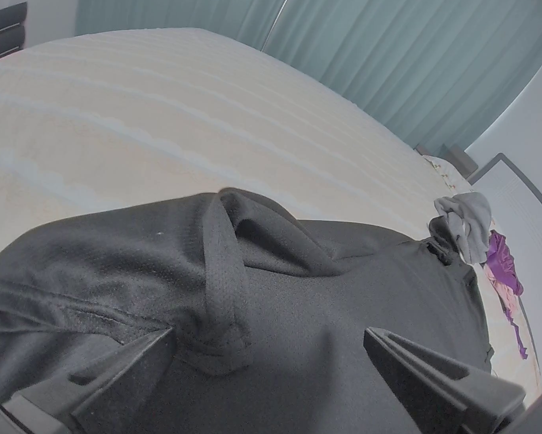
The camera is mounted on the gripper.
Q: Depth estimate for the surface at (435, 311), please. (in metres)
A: About 0.178 m
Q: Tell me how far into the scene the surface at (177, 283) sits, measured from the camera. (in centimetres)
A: About 8.6 cm
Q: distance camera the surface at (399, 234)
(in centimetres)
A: About 23.1 cm
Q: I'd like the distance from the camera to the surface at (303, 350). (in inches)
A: About 3.9 in
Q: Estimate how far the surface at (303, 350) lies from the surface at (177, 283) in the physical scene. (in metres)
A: About 0.077 m
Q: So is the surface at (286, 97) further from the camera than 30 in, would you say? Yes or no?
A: No
